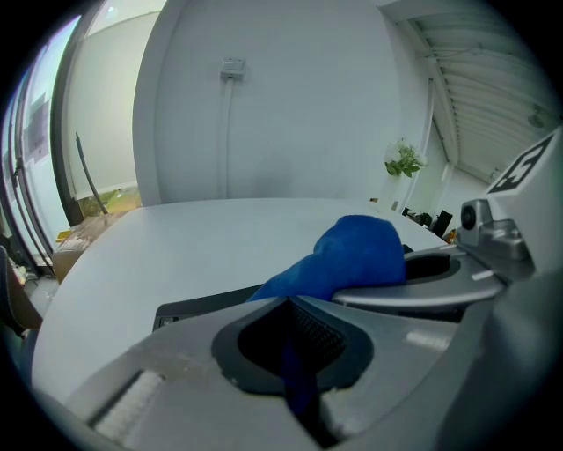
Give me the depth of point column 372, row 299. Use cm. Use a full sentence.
The depth of point column 372, row 299 is 8.2 centimetres.

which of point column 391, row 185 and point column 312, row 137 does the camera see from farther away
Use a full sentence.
Between point column 391, row 185 and point column 312, row 137, the more distant from the lens is point column 312, row 137.

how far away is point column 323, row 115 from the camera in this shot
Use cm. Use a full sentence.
Point column 323, row 115 sits 52.3 centimetres from the camera.

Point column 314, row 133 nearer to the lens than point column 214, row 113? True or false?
False

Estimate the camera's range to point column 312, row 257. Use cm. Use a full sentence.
By my estimate, point column 312, row 257 is 11.3 centimetres from the camera.

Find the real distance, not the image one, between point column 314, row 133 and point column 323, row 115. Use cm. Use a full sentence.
The direct distance between point column 314, row 133 and point column 323, row 115 works out to 10.7 centimetres.

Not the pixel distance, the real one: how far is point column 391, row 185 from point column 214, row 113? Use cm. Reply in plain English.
Straight-line distance, point column 391, row 185 to point column 214, row 113: 75.8 centimetres.

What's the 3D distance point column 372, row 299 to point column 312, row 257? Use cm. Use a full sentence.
Going straight from point column 372, row 299 to point column 312, row 257 covers 5.9 centimetres.

